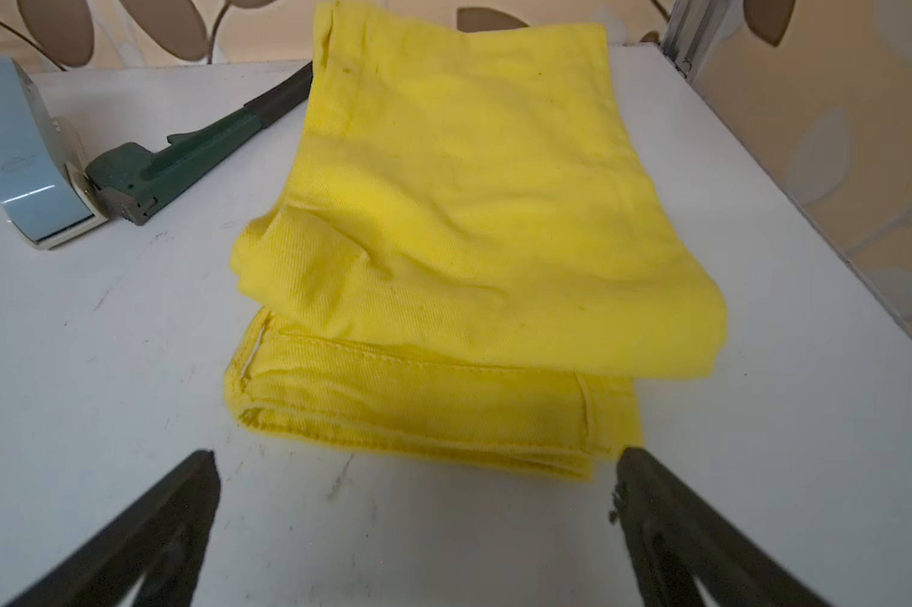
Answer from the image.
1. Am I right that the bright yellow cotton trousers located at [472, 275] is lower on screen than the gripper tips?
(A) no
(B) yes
A
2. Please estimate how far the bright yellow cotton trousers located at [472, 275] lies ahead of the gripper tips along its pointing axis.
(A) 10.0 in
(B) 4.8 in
B
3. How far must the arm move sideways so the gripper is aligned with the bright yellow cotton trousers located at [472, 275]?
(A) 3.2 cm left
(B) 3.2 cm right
B
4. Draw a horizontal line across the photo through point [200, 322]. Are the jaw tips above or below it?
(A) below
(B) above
A
